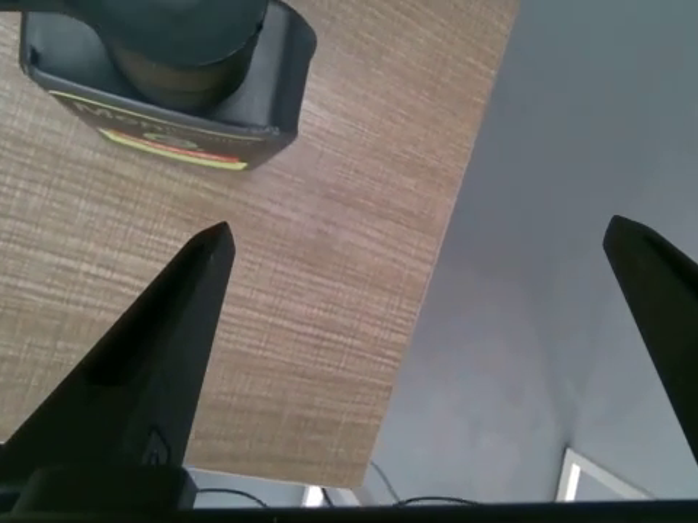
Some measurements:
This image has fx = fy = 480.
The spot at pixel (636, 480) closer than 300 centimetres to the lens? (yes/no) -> yes
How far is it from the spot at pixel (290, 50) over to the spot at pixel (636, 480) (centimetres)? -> roughly 161 centimetres
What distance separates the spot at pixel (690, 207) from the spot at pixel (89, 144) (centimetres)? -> roughly 151 centimetres
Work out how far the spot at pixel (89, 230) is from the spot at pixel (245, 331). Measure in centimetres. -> roughly 7 centimetres
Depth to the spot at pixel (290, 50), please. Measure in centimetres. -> roughly 12 centimetres
